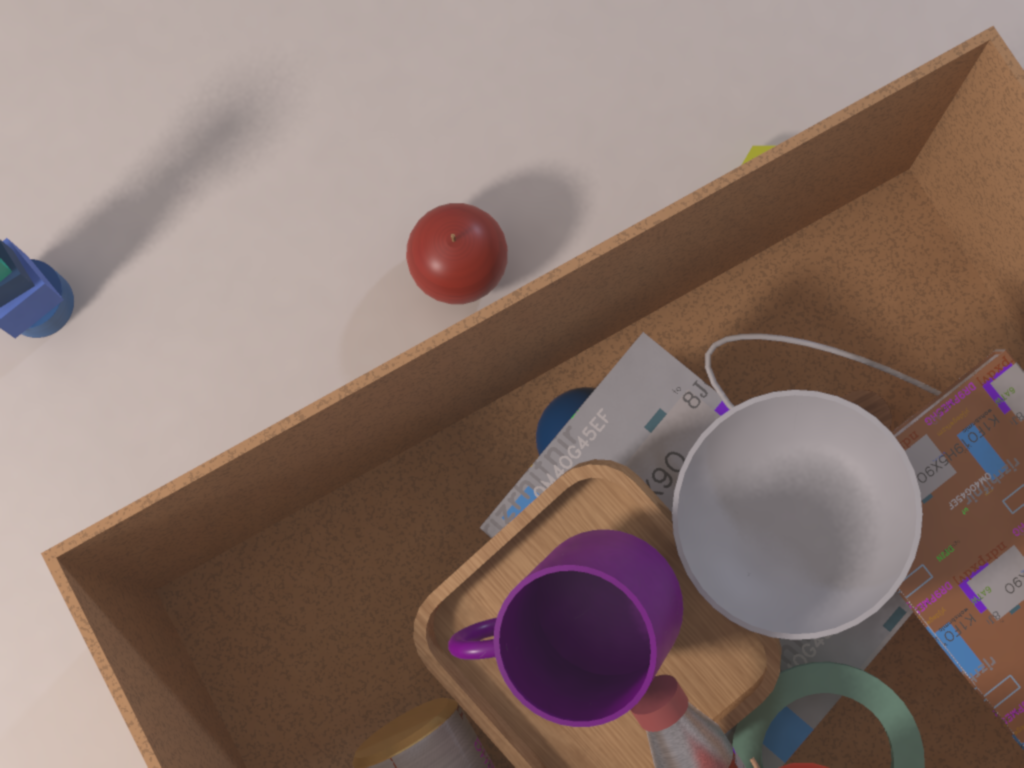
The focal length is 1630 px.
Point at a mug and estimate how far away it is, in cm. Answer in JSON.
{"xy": [583, 629], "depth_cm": 92.7}
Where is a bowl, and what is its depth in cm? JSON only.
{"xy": [797, 514], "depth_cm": 93.2}
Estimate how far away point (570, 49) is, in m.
1.154
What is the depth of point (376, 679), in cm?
106.5
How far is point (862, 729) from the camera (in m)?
1.048
